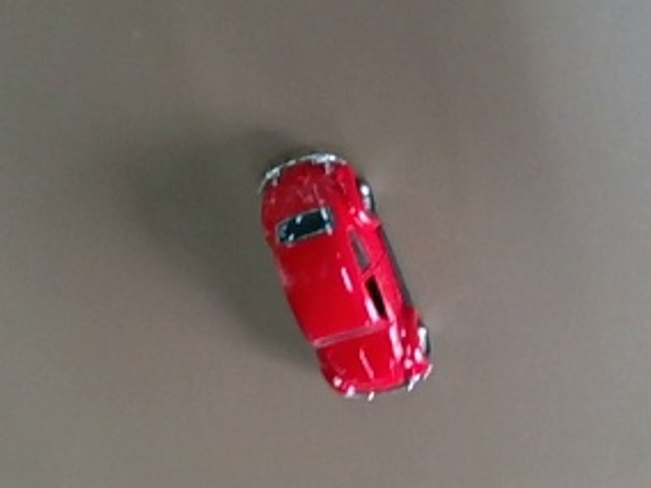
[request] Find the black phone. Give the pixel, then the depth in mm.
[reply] I don't see any black phone in this image.
